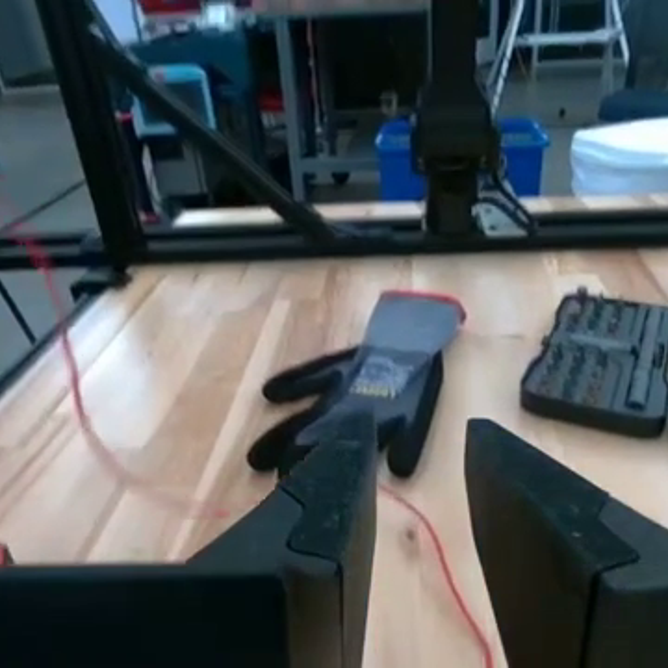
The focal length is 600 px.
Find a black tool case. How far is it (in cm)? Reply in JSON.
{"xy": [592, 383], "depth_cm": 39.7}
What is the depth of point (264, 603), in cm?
3.5
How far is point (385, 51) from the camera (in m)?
2.87
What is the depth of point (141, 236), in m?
0.66
